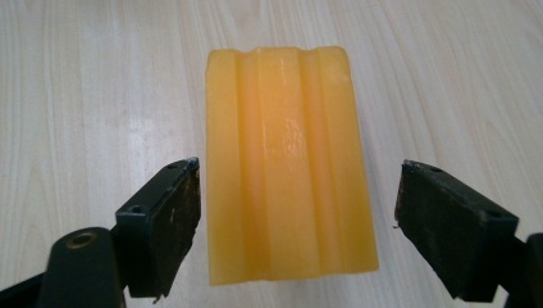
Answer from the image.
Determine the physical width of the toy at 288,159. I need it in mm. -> 70 millimeters
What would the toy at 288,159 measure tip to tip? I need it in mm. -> 106 millimeters
